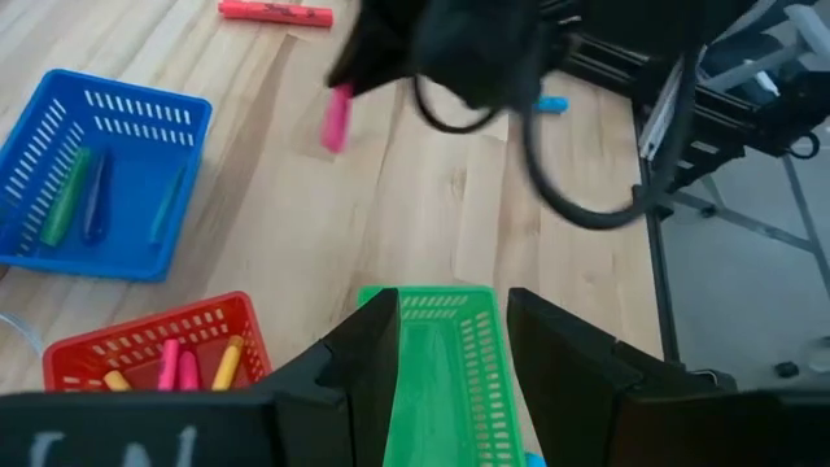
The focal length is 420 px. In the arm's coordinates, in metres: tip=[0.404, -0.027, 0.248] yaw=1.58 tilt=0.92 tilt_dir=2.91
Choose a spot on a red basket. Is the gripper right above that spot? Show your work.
Red basket: pixel (154, 357)
Where the gripper would land: (333, 424)
Gap right in the picture ≈ -0.131 m
Gap up in the picture ≈ 0.038 m
Picture right, in the arm's axes = (cos(yaw), sin(yaw)) = (cos(1.58), sin(1.58)) = (-0.009, 1.000)
Picture up, in the arm's axes = (-sin(yaw), cos(yaw)) = (-1.000, -0.009)
Move = gap right × picture right + gap up × picture up = -0.131 × (-0.009, 1.000) + 0.038 × (-1.000, -0.009) = (-0.037, -0.131) m
Target = tip + move = (0.404, -0.027) + (-0.037, -0.131) = (0.367, -0.158) m
Length of the move = √((-0.037)² + (-0.131)²) = 0.136 m
Lined up (within 0.02 m)? 0.136 ≥ 0.02, so no
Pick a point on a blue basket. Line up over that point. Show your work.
Blue basket: pixel (96, 169)
Where the gripper would land: (333, 424)
Gap right in the picture ≈ -0.212 m
Gap up in the picture ≈ 0.180 m
Picture right, in the arm's axes = (cos(yaw), sin(yaw)) = (cos(1.58), sin(1.58)) = (-0.009, 1.000)
Picture up, in the arm's axes = (-sin(yaw), cos(yaw)) = (-1.000, -0.009)
Move = gap right × picture right + gap up × picture up = -0.212 × (-0.009, 1.000) + 0.180 × (-1.000, -0.009) = (-0.178, -0.214) m
Target = tip + move = (0.404, -0.027) + (-0.178, -0.214) = (0.226, -0.241) m
Length of the move = √((-0.178)² + (-0.214)²) = 0.278 m
Already lined up (within 0.02 m)? 0.278 ≥ 0.02, so no
